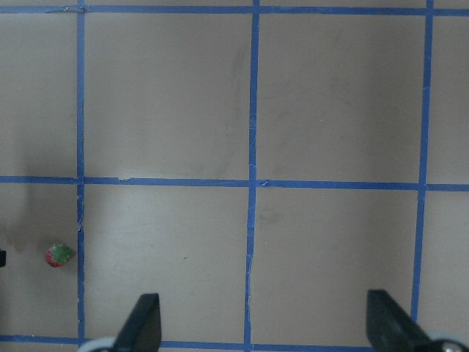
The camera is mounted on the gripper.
* **the strawberry near 59,253 from gripper fingertips (centimetres):** 39.5
